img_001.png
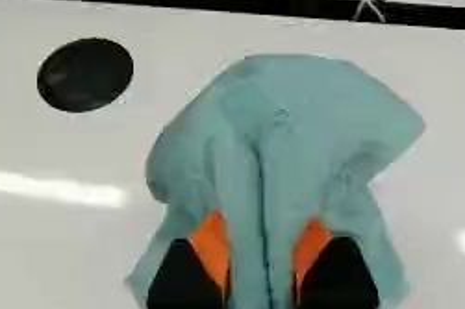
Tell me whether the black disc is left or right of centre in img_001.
left
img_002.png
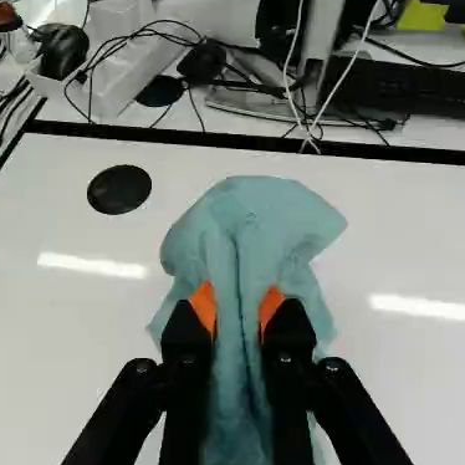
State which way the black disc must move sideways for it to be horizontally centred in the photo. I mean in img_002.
right
